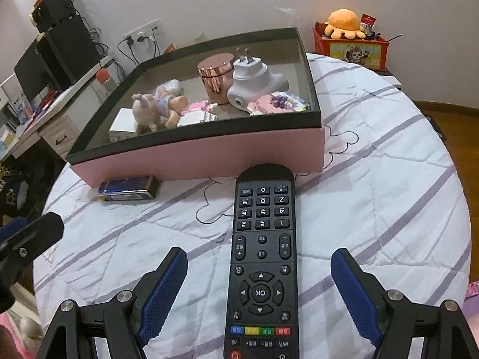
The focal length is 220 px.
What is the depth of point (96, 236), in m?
0.19
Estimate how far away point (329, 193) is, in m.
0.17
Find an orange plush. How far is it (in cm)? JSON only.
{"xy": [348, 34], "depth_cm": 71.1}
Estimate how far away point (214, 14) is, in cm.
82.5
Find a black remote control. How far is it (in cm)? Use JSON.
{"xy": [262, 271], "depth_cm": 13.2}
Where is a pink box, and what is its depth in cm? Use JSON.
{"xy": [205, 156], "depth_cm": 17.7}
